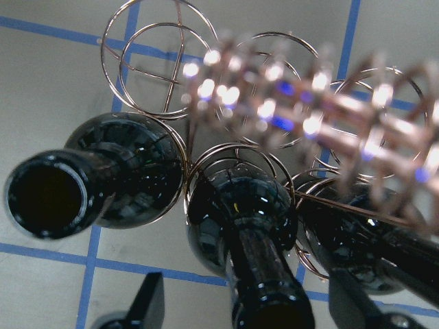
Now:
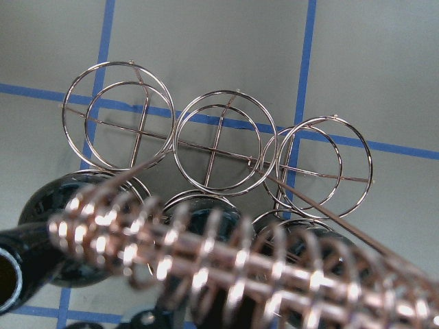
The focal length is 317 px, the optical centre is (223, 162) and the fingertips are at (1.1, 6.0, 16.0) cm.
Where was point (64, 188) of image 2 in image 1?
[105, 125]
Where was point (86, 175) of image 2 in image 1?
[125, 114]
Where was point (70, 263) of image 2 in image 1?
[117, 199]
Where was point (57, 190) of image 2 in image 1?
[98, 127]
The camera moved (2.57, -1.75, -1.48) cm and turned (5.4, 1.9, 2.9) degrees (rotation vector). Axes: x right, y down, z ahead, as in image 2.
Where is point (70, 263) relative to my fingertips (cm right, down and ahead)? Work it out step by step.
In image 1: (117, 199)
Lens distortion: small
Without the rotation = (117, 199) rotated by (-5.4, -1.9, -2.9) degrees = (106, 236)
Shift in x = 106 - 70 = 36 px
Pixels from centre = 106 - 223 = -117 px
Depth = (focal length * move right - pixels from centre * move ahead) / shift = (317 * 2.57 - (-117) * (-1.48)) / 36 = (814.69 - 173.16) / 36 = 641.53 / 36 = 17.8 cm
Right of the camera = (x - centre x) * depth / focal length = (70 - 223) * 17.8 / 317 = -8.6 cm
Down from the camera = (y - centre y) * depth / focal length = (263 - 162) * 17.8 / 317 = 5.7 cm
From the fingertips = (right, down, depth) - fingertips = (-8.6, 5.7, 17.8) - (1.1, 6.0, 16.0) = (-9.7, -0.3, 1.8) cm
Would the fingertips close on that exact spot? no
